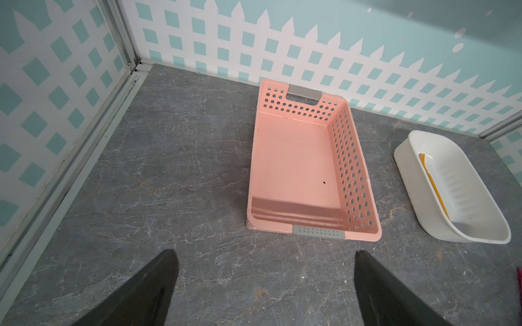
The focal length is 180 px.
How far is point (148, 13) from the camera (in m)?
0.418
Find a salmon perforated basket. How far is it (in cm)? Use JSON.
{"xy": [310, 196], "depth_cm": 37.4}
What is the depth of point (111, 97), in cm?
43.9
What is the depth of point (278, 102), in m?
0.439
